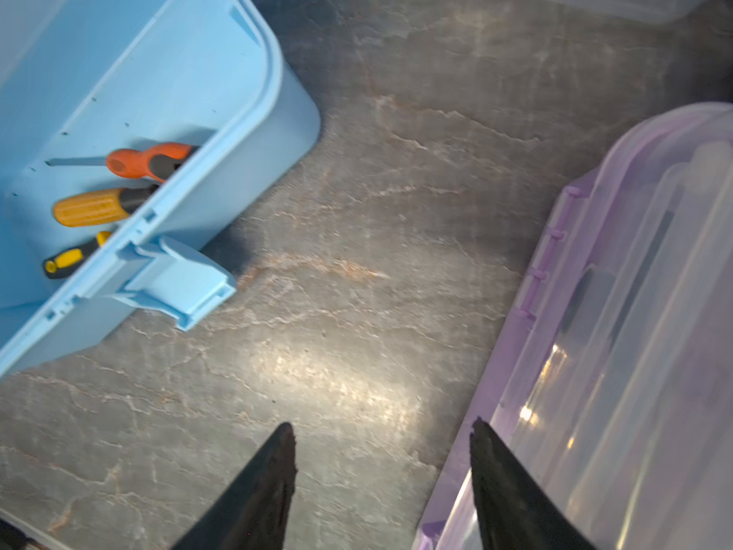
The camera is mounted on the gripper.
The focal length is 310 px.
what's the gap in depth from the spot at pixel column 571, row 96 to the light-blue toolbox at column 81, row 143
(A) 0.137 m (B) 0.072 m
(B) 0.072 m

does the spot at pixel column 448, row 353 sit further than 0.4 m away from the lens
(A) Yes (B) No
(B) No

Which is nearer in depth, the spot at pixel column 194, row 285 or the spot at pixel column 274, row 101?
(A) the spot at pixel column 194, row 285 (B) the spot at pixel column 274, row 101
(B) the spot at pixel column 274, row 101

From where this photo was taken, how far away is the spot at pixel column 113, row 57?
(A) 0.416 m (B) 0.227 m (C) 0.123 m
(B) 0.227 m

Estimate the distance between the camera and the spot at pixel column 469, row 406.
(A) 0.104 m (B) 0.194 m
(B) 0.194 m

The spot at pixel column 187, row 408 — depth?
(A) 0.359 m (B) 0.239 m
(B) 0.239 m

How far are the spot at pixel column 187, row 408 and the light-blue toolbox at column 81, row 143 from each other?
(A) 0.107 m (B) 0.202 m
(B) 0.202 m

